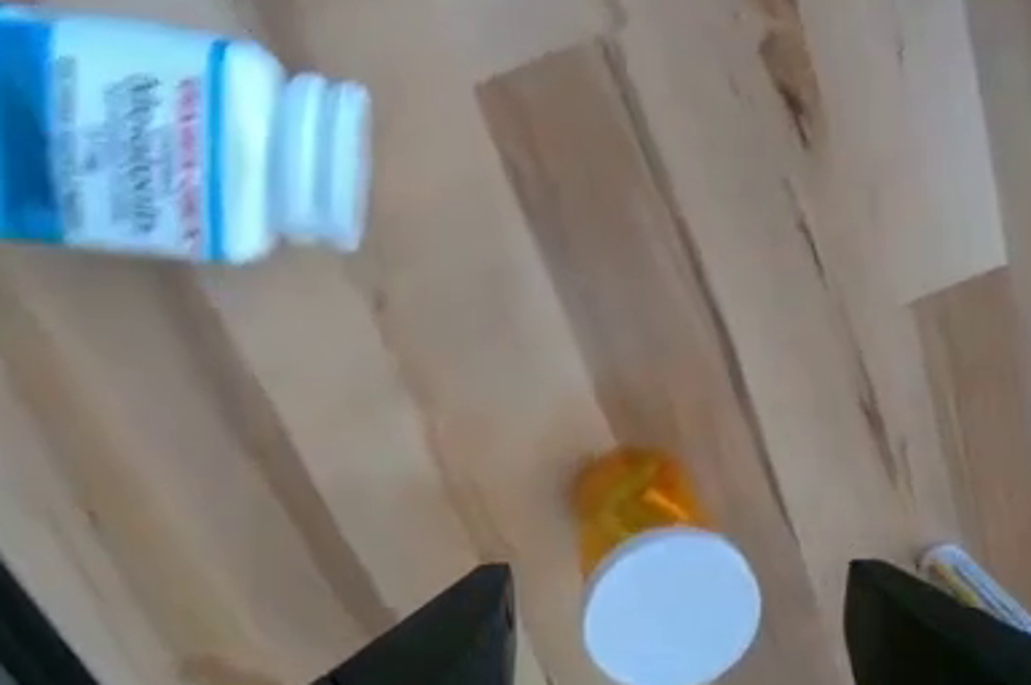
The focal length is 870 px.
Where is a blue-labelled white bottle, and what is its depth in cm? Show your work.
Pixel: (140, 164)
Edge pixels: (137, 253), (164, 25)
Apparent size = √((164 - 137)² + (253 - 25)²) = 230 px
True size ≈ 4.8 cm
Distance = focal length · true size / apparent size = 870 · 4.8 / 230 = 18.2 cm
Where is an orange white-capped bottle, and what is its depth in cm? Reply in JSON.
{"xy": [649, 568], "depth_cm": 20.9}
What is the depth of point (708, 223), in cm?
24.7
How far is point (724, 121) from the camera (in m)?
0.24
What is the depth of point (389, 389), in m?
0.25
